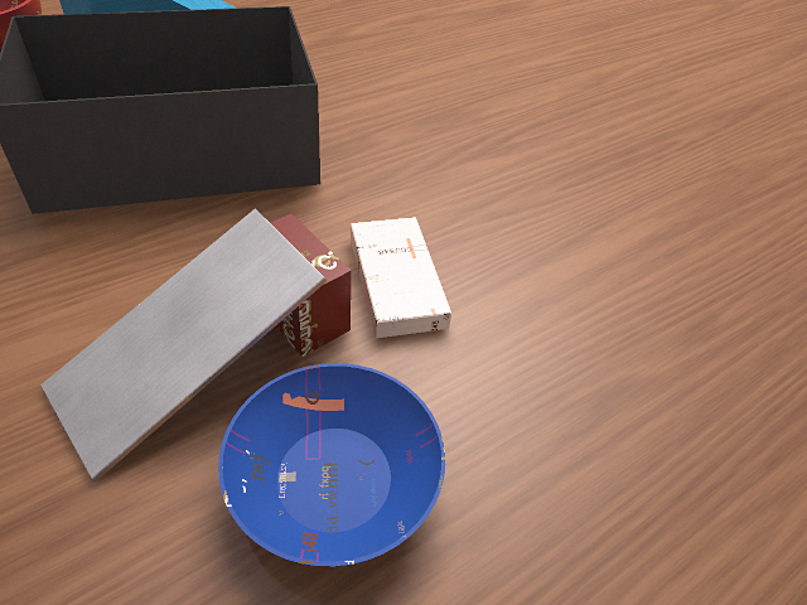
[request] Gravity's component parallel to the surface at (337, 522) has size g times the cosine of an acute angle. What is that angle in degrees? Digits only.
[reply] 90
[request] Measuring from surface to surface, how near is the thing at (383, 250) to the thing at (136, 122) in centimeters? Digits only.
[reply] 6.7
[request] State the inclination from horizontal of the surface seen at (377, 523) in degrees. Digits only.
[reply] 41
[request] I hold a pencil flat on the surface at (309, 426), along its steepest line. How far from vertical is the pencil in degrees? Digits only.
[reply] 52
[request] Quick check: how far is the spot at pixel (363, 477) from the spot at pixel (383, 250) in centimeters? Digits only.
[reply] 15.6
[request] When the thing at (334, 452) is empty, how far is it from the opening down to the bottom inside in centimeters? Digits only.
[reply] 2.4
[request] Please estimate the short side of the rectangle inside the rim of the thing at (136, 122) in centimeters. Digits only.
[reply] 12.3
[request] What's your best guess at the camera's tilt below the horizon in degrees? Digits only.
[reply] 47
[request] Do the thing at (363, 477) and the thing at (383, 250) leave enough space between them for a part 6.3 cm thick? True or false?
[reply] False
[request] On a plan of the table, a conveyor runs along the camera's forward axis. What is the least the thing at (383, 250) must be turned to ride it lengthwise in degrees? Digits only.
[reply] 18
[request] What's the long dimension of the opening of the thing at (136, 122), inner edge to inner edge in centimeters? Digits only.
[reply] 19.7
